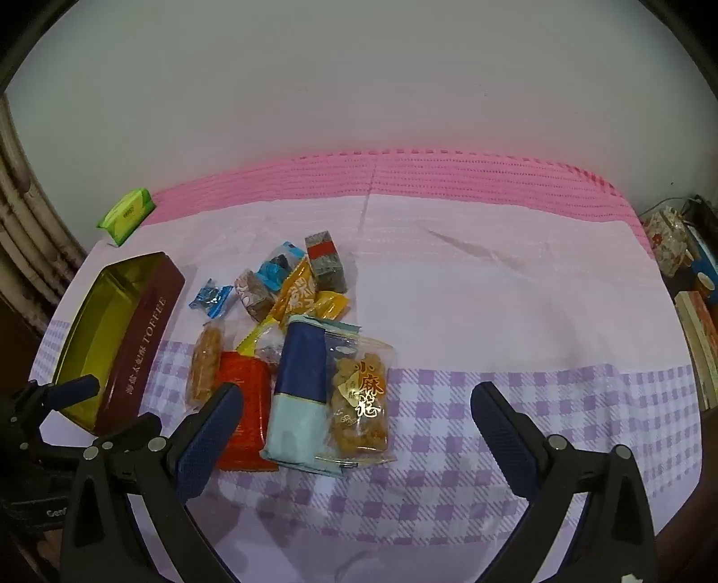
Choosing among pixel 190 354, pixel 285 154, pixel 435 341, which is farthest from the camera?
pixel 285 154

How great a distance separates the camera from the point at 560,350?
0.661 ft

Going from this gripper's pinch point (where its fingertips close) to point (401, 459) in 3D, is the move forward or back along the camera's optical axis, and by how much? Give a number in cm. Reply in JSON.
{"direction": "forward", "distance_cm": 4.6}

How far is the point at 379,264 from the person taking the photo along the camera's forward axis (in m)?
0.284

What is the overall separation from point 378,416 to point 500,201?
1.079 feet

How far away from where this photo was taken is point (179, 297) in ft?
0.985

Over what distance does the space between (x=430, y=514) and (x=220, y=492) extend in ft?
0.539

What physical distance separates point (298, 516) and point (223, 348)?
0.557 ft

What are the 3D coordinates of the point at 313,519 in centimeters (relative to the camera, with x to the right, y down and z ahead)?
(-3.2, 15.4, 15.4)

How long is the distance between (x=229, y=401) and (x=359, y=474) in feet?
0.414

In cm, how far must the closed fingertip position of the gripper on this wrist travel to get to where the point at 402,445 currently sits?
8.9

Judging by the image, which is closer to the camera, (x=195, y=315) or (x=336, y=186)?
(x=195, y=315)

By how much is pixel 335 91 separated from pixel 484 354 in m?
0.446

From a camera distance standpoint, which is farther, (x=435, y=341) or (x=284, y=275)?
(x=284, y=275)

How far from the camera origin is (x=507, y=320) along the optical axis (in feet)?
0.749

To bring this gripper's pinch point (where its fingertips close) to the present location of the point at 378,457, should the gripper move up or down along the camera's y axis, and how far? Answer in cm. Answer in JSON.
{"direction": "down", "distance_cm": 6.8}

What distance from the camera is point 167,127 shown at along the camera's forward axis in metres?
0.395

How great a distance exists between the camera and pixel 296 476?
6.89 inches

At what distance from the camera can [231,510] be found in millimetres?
158

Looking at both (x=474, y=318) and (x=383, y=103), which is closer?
(x=474, y=318)

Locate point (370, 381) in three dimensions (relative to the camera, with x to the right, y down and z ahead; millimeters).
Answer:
(9, 53, 187)

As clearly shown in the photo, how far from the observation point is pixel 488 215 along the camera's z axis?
31.4cm

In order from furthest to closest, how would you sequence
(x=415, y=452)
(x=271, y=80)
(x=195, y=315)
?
(x=271, y=80), (x=195, y=315), (x=415, y=452)

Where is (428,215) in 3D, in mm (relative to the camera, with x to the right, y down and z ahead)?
(87, -111, 322)

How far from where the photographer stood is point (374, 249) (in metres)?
0.299

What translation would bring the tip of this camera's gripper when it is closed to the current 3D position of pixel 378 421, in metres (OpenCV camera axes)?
(0.013, 0.042, 0.047)

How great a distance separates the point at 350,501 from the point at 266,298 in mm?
182
